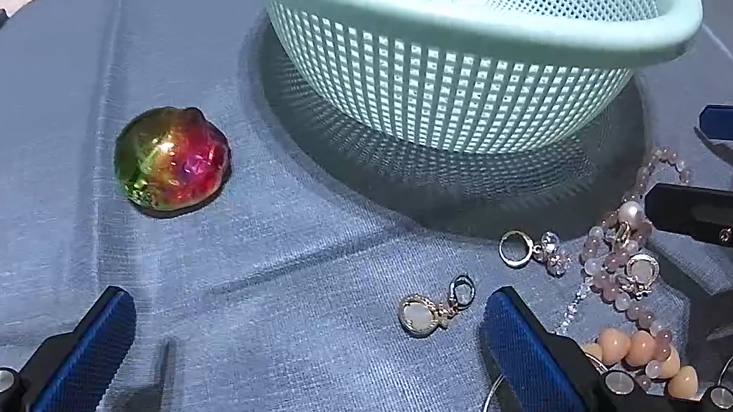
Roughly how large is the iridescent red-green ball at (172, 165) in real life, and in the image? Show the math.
Actual size ≈ 4.2 cm
Edges: (172, 107), (172, 216)
Size in the image = 216 - 107 = 109 px
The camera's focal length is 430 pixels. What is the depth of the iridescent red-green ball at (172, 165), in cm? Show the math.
Depth = focal length · actual size / size in the image = 430 · 4.2 / 109 = 16.6 cm
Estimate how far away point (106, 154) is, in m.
0.179
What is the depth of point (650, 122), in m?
0.171
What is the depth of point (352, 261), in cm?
14.3
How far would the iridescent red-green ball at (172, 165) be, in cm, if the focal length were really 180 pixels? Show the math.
Depth = focal length · actual size / size in the image = 180 · 4.2 / 109 = 6.9 cm
